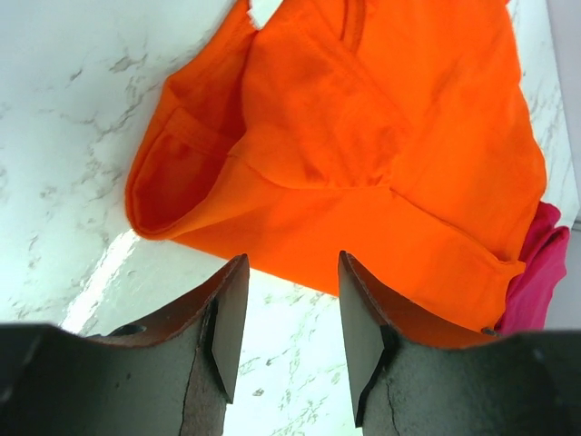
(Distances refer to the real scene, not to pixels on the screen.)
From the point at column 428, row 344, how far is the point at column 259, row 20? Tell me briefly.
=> approx 8.1 in
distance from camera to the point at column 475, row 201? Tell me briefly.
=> Looks like 17.1 in.
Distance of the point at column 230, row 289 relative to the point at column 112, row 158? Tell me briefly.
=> ~4.4 in
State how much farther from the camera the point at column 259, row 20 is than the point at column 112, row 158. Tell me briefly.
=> Looks like 1.1 in.
